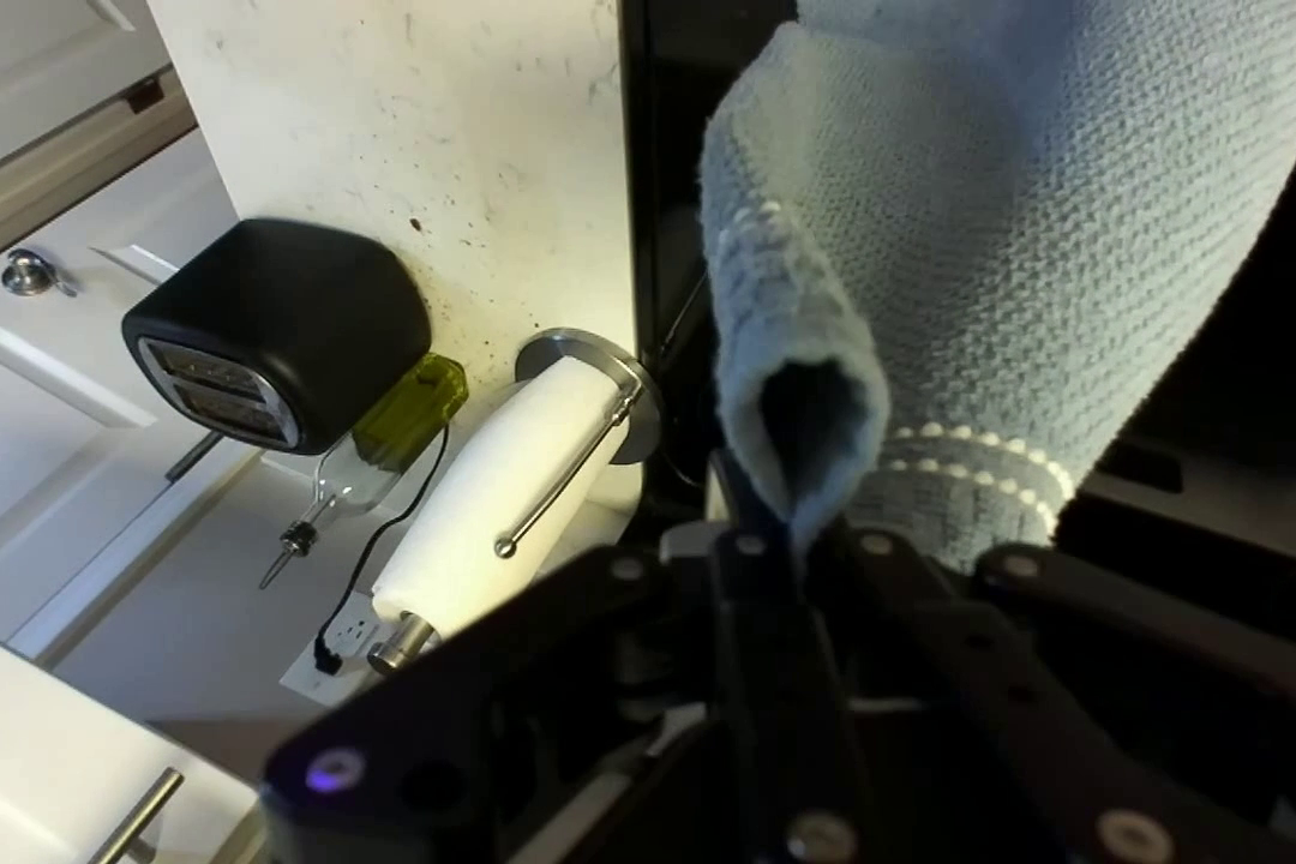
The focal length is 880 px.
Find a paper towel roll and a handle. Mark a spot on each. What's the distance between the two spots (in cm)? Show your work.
Paper towel roll: pixel (447, 580), depth ≈ 69.9 cm
Handle: pixel (169, 781), depth ≈ 47.3 cm
Offset in the image plane ≈ 12.8 cm
Depth offset = 69.9 - 47.3 = 22.6 cm
Straight-line distance = √(offset in the image plane² + depth offset²) = √(12.8² + 22.6²) = 26.0 cm
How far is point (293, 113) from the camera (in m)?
0.805
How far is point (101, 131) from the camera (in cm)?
180.9
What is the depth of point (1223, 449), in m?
0.875
